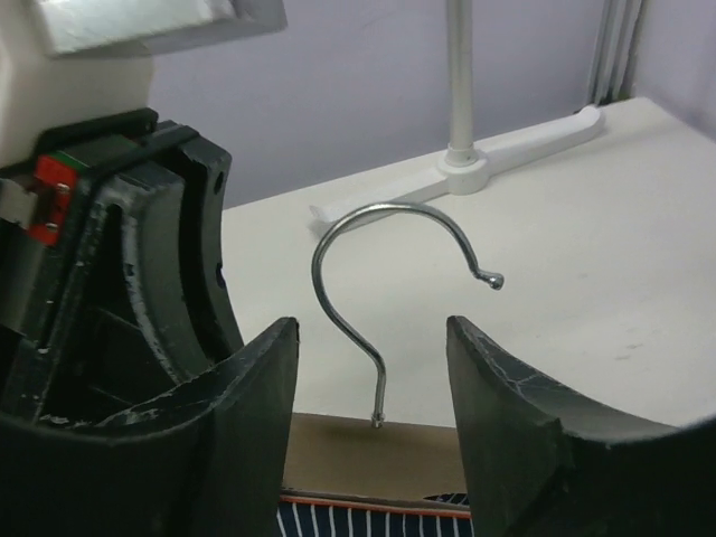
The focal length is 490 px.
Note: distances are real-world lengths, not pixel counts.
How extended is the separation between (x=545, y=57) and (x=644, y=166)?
0.206 m

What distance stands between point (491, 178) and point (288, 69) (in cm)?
26.5

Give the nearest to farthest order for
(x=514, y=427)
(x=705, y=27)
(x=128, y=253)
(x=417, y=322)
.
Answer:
(x=514, y=427), (x=128, y=253), (x=417, y=322), (x=705, y=27)

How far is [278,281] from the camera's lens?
1.585 feet

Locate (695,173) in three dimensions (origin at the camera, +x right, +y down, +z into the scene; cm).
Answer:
(35.4, -9.9, 49.1)

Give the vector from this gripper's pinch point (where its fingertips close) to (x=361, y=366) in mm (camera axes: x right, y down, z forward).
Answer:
(0, 63, 247)

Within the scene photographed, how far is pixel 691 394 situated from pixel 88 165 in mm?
389

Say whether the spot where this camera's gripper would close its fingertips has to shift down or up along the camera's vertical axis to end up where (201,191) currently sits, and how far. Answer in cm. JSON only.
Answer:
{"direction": "up", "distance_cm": 4.0}

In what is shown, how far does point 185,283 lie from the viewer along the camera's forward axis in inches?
6.03

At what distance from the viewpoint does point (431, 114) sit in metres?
0.639

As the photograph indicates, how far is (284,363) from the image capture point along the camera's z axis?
0.393ft

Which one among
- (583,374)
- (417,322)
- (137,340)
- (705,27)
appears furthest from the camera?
(705,27)

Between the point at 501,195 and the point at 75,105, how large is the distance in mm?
462

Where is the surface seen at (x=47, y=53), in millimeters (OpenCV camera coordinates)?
(-62, -43, 98)

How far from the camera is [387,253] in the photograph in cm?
48.4

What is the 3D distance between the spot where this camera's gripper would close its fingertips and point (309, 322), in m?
0.296

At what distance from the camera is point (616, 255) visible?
43.2 cm

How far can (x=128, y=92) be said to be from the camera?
13.1cm

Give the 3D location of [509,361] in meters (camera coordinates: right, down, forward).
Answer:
(0.033, 0.020, 0.103)

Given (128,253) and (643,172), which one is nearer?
(128,253)

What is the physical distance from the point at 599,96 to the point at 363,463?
25.94 inches

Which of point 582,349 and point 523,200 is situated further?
point 523,200

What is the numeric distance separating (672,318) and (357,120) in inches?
16.55

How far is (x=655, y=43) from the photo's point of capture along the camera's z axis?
0.576 m

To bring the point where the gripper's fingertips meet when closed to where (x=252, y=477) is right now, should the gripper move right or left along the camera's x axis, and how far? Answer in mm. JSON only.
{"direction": "left", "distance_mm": 24}

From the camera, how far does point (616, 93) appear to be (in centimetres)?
64.7

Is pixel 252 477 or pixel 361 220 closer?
pixel 252 477
